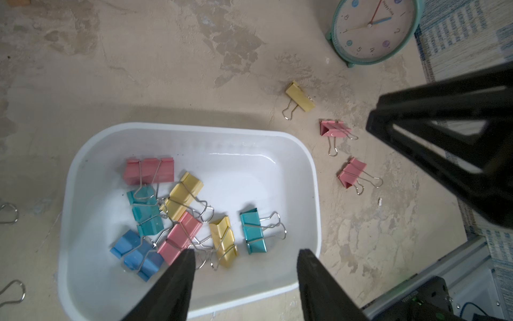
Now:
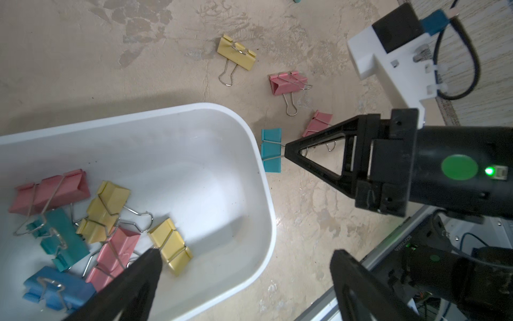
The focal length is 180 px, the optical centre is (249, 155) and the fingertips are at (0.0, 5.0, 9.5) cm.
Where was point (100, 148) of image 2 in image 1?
[193, 145]
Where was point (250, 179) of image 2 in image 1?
[301, 201]
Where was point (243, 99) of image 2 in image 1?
[297, 133]
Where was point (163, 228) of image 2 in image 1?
[223, 223]
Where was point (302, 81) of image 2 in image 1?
[345, 131]
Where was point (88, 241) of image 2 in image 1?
[170, 217]
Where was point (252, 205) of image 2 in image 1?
[295, 225]
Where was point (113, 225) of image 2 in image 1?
[185, 209]
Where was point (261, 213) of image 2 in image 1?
[305, 234]
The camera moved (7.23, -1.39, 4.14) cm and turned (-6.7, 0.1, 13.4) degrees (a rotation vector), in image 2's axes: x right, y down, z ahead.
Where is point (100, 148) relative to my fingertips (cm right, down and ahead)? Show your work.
Same point in image 1: (193, 145)
Lens distortion: small
Without the rotation = (193, 145) rotated by (6.7, -0.1, -13.4) degrees = (189, 137)
Disparity in x = 189 − 100 = 89 px
Pixels from centre = 189 − 249 = -60 px
Depth = (focal length × move right − pixels from centre × move ahead) / disparity = (180 × 7.23 − (-60) × 4.14) / 89 = (1301.4 − (-248.4)) / 89 = 1549.8 / 89 = 17.4 cm
Right of the camera = (x − centre x) × depth / focal length = (100 − 249) × 17.4 / 180 = -14.4 cm
Down from the camera = (y − centre y) × depth / focal length = (148 − 155) × 17.4 / 180 = -0.7 cm
From the fingertips = (right, down, depth) − fingertips = (-14.4, -0.7, 17.4) − (0.0, 5.0, 9.5) = (-14.4, -5.7, 7.9) cm
Would the fingertips close on that exact spot? no
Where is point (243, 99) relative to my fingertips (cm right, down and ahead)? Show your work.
Same point in image 1: (297, 133)
Lens distortion: small
Without the rotation = (297, 133) rotated by (6.7, -0.1, -13.4) degrees = (289, 101)
Disparity in x = 289 − 243 = 46 px
Pixels from centre = 289 − 249 = 40 px
Depth = (focal length × move right − pixels from centre × move ahead) / disparity = (180 × 7.23 − 40 × 4.14) / 46 = (1301.4 − 165.6) / 46 = 1135.8 / 46 = 24.7 cm
Right of the camera ≈ -0.7 cm
Down from the camera ≈ -7.2 cm
From the fingertips = (right, down, depth) − fingertips = (-0.7, -7.2, 24.7) − (0.0, 5.0, 9.5) = (-0.7, -12.2, 15.2) cm
Would the fingertips close on that exact spot? no
